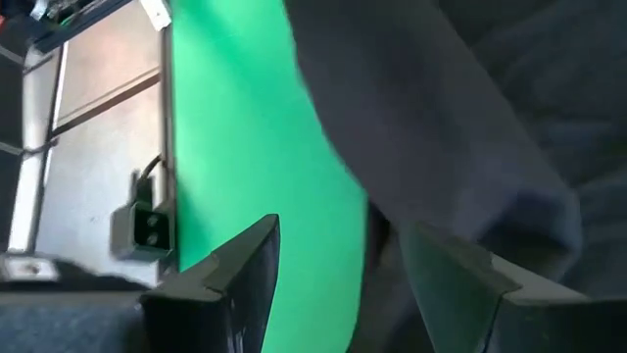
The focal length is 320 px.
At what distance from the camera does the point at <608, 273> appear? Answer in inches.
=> ~7.1 inches
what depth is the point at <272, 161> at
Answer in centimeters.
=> ~29.7 centimeters
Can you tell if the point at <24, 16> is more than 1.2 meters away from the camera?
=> nope
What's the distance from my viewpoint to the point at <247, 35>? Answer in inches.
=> ~14.7 inches
